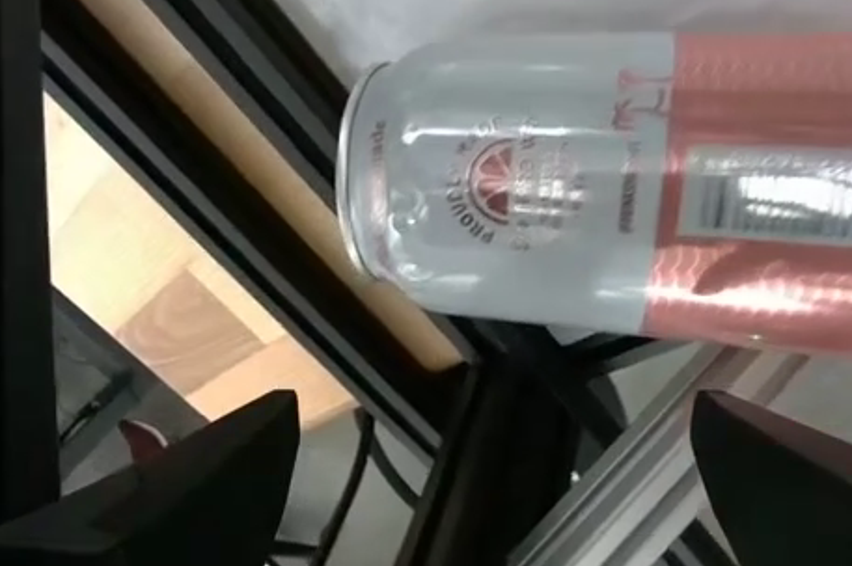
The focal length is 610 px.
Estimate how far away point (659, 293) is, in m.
0.115
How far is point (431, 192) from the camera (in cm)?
12.4
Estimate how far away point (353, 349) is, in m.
0.222
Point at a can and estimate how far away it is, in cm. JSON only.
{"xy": [741, 190], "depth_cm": 10.5}
